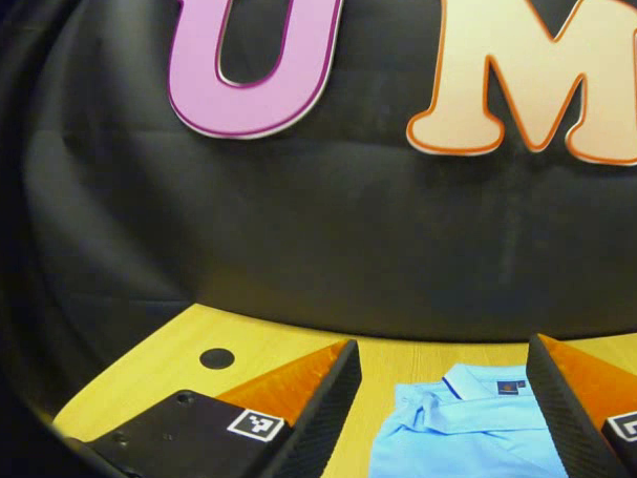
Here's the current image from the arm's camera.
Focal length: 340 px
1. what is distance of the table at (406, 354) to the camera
About 44.0 centimeters from the camera.
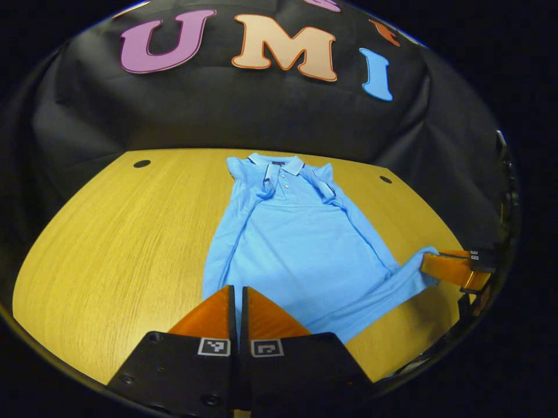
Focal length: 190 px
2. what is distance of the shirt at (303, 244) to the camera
About 28.1 centimeters from the camera.
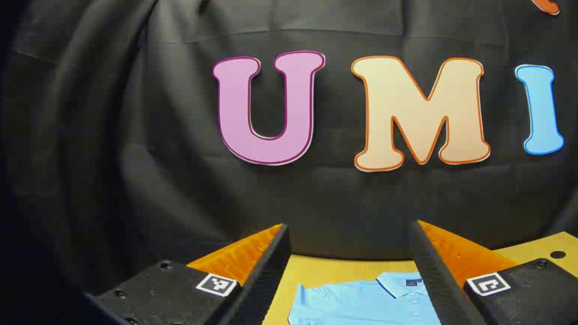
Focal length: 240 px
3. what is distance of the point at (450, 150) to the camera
About 45.1 centimeters from the camera.
